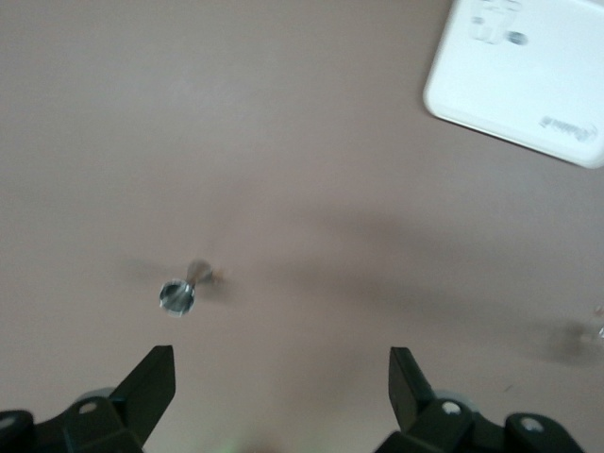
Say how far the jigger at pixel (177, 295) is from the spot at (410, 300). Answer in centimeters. Around 36.9 centimeters.
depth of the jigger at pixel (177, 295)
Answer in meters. Around 0.494 meters.
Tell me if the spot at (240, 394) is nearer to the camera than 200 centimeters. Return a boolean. True
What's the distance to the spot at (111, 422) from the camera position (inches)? Around 3.9 inches.
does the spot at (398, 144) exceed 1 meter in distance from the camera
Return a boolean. False
